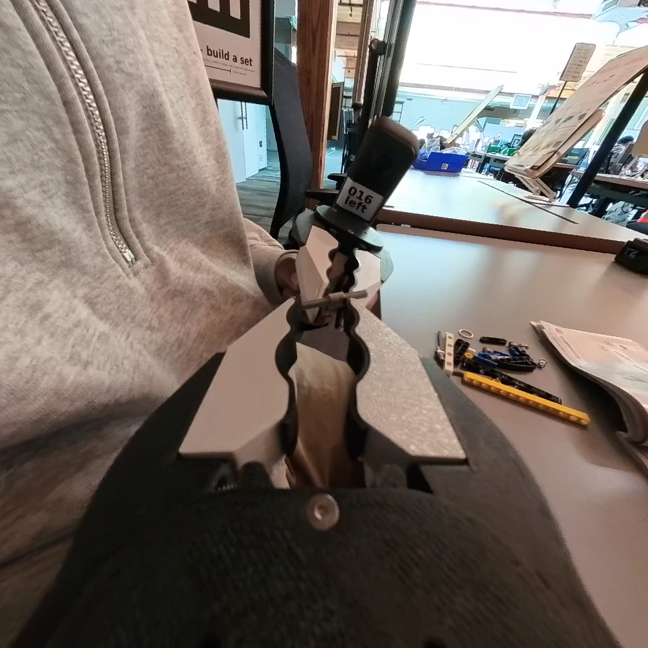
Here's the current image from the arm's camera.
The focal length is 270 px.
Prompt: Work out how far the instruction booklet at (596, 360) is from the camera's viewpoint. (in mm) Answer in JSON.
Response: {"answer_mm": 303}

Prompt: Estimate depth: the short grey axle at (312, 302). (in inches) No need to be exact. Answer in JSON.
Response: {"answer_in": 6}

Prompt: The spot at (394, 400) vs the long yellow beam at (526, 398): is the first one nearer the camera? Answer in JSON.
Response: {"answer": true}

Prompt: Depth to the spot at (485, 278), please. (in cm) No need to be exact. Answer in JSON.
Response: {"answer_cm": 48}

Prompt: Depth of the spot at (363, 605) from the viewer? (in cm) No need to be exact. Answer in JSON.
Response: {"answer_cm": 4}

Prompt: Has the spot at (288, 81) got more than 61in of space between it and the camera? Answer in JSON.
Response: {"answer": false}

